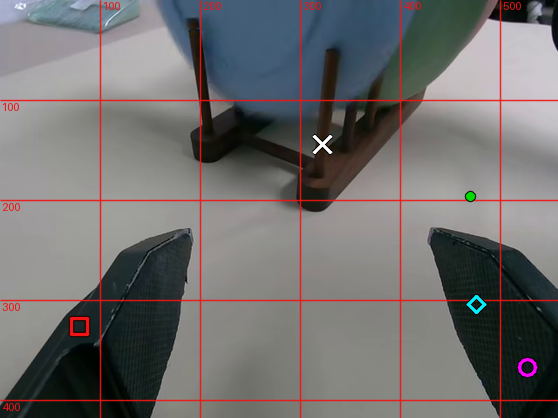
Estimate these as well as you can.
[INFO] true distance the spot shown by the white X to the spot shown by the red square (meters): 0.168
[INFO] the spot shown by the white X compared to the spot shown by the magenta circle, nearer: spot shown by the magenta circle
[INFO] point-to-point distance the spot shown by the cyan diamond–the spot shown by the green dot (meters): 0.182
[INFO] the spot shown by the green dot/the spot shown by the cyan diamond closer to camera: spot shown by the cyan diamond
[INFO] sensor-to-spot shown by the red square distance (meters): 0.057
